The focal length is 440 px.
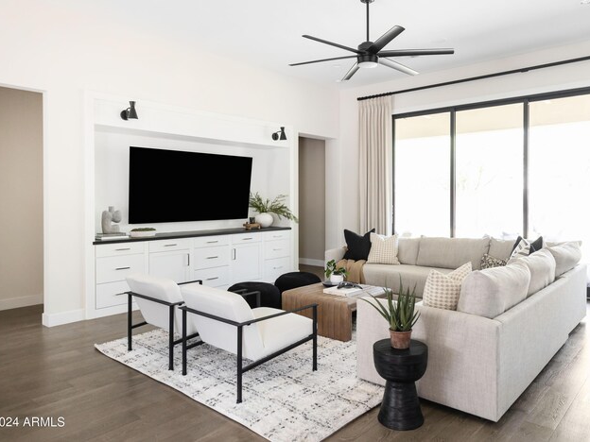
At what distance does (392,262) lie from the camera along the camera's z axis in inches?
230

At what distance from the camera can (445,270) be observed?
18.0ft

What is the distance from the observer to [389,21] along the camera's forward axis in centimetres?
500

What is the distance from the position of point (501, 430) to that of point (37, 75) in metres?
4.97

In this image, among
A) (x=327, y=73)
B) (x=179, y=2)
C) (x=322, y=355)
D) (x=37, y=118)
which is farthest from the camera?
(x=327, y=73)

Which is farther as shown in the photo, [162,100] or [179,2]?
[162,100]

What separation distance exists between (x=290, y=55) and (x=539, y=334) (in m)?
4.69

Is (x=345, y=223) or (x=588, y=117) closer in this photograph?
(x=588, y=117)

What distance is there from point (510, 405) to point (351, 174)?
579 centimetres

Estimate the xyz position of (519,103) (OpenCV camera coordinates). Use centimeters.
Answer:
(320, -168, 635)

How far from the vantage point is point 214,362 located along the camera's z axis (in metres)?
3.48

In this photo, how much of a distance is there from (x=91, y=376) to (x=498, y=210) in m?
5.73

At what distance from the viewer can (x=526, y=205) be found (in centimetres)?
626

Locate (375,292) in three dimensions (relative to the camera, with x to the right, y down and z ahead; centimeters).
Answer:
(81, 72, 446)

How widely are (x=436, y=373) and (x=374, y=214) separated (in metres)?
5.09

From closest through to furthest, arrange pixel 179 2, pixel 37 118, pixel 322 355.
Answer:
pixel 322 355 < pixel 179 2 < pixel 37 118

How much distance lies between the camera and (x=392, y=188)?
762 centimetres

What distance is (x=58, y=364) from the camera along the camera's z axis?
3.50 m

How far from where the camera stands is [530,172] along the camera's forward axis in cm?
627

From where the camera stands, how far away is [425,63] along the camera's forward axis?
6547 millimetres

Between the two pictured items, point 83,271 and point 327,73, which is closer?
point 83,271

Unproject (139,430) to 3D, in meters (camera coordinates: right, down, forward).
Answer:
(-0.87, 1.18, 2.49)

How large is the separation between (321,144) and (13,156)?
17.4ft
